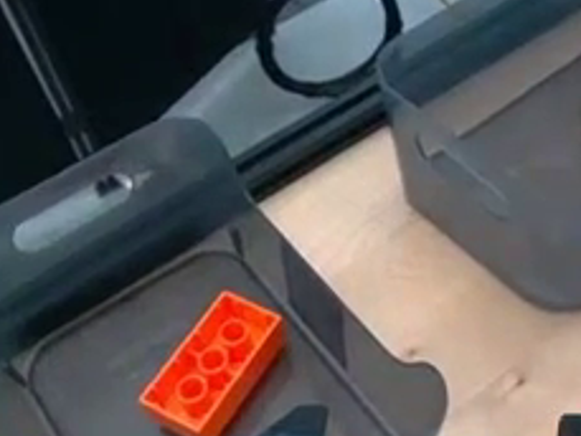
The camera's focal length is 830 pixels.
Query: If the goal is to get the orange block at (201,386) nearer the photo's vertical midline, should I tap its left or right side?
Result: left
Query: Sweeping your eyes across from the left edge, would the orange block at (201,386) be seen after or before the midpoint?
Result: before
